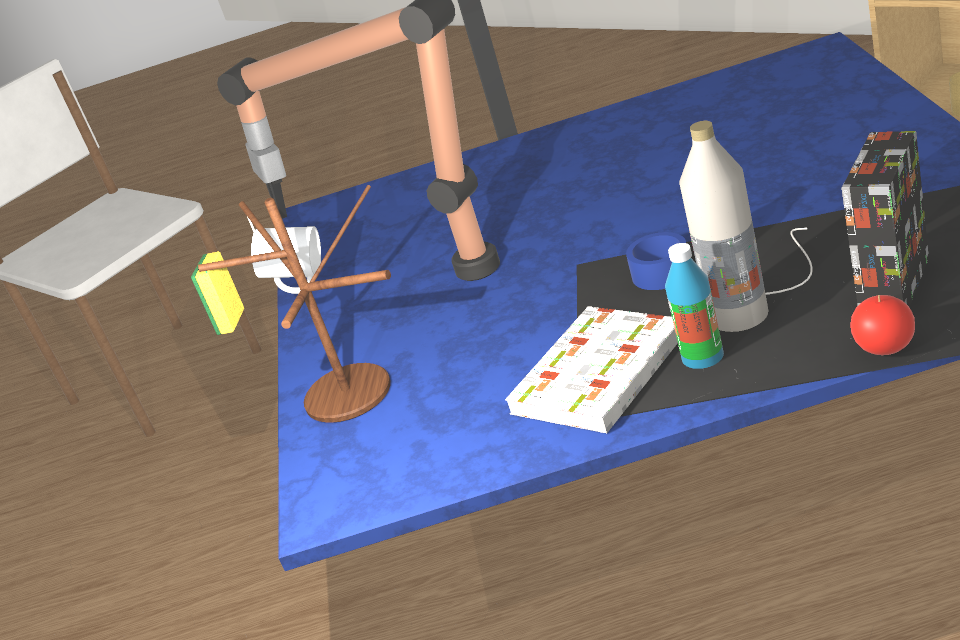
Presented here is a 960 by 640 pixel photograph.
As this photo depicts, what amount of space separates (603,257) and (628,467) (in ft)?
2.181

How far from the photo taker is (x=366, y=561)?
259.2cm

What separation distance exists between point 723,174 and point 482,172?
88.8 cm

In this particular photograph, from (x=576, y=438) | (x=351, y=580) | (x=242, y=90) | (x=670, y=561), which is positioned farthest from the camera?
(x=351, y=580)

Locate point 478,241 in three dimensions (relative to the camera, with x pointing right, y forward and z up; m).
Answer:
(-0.003, 2.140, 0.134)

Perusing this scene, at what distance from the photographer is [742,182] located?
171.6 centimetres

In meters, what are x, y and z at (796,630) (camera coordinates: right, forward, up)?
(0.540, 2.137, -0.530)

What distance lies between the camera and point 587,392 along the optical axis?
5.728 feet

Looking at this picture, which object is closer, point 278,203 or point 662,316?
point 662,316

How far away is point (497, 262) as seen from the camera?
2.163 metres

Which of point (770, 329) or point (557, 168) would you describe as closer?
point (770, 329)

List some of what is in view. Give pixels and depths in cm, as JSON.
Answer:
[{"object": "bottle", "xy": [723, 231], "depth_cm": 173.0}, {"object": "box", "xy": [886, 217], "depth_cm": 165.4}]

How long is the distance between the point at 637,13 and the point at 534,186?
248.9 cm

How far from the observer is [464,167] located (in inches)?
82.61

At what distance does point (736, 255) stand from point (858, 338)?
0.670ft

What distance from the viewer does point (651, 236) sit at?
2.016m

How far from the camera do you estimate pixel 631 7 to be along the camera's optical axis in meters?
4.677

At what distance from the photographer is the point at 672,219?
214.7cm
